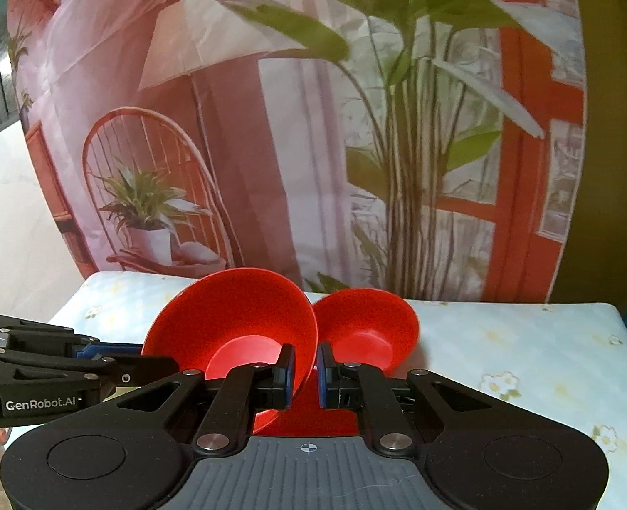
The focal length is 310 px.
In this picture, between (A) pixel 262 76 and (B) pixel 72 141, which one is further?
(B) pixel 72 141

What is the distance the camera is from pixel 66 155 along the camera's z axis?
1.819 feet

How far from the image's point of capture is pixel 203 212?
50.7cm

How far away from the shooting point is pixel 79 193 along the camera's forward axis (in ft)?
2.014

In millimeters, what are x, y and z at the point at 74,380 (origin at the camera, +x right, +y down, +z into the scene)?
(-107, 53, 99)

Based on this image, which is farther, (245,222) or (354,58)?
(245,222)

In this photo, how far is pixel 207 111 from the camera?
0.394 meters

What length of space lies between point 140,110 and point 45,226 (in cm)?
78.6

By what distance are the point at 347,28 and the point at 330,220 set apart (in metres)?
0.258

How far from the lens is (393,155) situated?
349 mm

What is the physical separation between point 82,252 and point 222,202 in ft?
2.022

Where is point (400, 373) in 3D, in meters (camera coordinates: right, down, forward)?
(0.089, 0.119, 0.291)

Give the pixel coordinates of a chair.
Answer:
[174, 269]

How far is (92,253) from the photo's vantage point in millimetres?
737

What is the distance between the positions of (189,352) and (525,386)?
0.309 meters

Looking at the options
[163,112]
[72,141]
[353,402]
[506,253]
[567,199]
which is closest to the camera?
[353,402]

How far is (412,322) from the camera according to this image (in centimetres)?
28.5

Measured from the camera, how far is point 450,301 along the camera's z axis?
41.5cm
